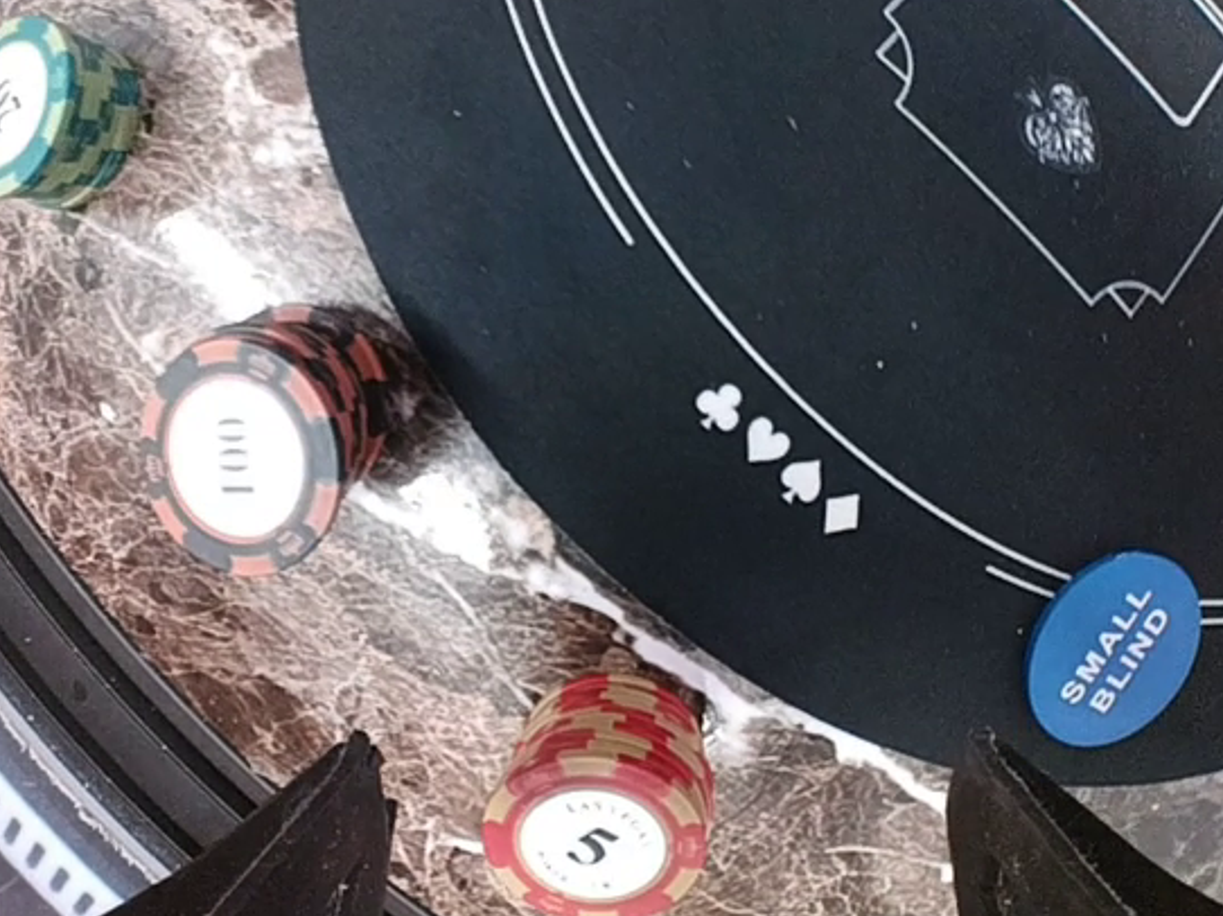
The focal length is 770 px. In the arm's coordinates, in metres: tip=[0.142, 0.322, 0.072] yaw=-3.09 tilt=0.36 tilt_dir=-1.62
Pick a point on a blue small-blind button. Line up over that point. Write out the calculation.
Blue small-blind button: pixel (1113, 648)
Where the gripper would land: (660, 629)
Error right in the picture: about 0.103 m
Error up in the picture: about -0.009 m
Picture right, in the arm's axes = (cos(yaw), sin(yaw)) = (cos(-3.09), sin(-3.09)) = (-0.999, -0.052)
Picture up, in the arm's axes = (-sin(yaw), cos(yaw)) = (0.052, -0.999)
Move = error right * picture right + error up * picture up = 0.103 * (-0.999, -0.052) + (-0.009) * (0.052, -0.999) = (-0.103, 0.004) m
New position = tip + move = (0.142, 0.322) + (-0.103, 0.004) = (0.039, 0.326) m
Distance to move = sqrt((-0.103)^2 + 0.004^2) = 0.103 m
Lined up to begin with (within 0.02 m)? 0.103 >= 0.02, so no
